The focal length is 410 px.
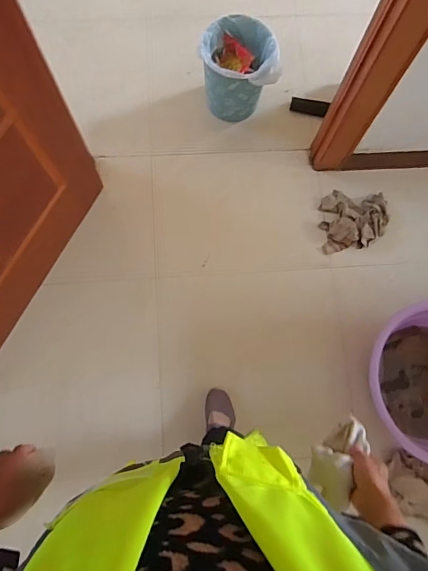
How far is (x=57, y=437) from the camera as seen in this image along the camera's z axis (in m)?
1.297

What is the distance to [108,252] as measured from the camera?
141.9cm

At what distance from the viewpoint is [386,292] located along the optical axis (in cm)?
142.6

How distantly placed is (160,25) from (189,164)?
0.770m

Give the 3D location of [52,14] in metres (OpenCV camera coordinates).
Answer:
(-0.667, -1.116, 1.705)

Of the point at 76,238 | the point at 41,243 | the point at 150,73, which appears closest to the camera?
the point at 41,243

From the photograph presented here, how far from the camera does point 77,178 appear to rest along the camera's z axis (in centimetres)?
126.1

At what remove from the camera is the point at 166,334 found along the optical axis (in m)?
1.374

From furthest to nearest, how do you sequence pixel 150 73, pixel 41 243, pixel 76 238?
pixel 150 73 > pixel 76 238 > pixel 41 243

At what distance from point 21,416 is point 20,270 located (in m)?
0.460

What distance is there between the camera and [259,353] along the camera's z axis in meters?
1.420

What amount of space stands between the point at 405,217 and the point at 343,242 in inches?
9.78

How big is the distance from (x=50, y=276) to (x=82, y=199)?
281 mm

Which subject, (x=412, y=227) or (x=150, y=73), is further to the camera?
(x=150, y=73)

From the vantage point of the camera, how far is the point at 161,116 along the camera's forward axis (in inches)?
63.13

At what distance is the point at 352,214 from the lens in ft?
4.756

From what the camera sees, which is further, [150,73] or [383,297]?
[150,73]

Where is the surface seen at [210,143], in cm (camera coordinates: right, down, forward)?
(-1.5, -56.5, 165.0)

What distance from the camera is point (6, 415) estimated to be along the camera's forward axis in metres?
1.290

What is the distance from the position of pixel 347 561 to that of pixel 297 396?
3.801 ft

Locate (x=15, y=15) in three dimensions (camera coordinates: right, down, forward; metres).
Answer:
(-0.367, -0.498, 0.765)

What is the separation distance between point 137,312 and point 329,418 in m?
0.721
